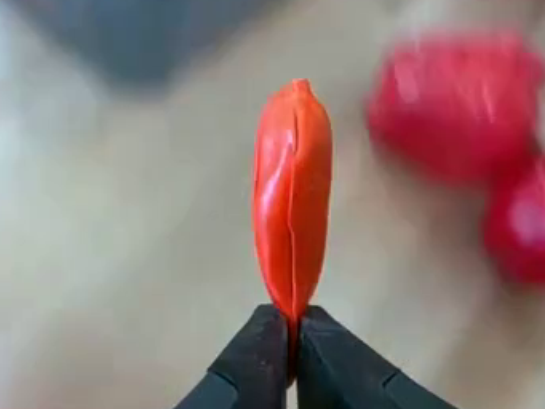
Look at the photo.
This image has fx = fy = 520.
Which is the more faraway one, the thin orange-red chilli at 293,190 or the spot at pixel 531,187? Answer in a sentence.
The spot at pixel 531,187 is the farther one.

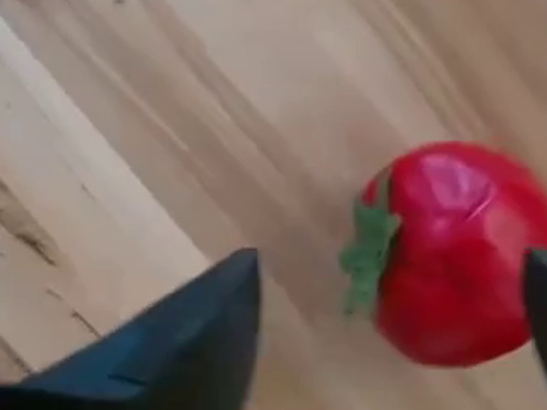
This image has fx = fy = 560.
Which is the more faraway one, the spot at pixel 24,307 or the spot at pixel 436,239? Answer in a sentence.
The spot at pixel 24,307 is the farther one.

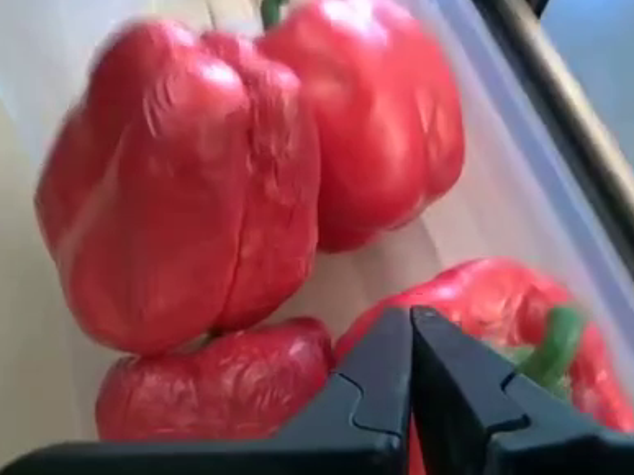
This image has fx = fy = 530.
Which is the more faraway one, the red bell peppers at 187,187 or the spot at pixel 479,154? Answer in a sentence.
The spot at pixel 479,154 is the farther one.

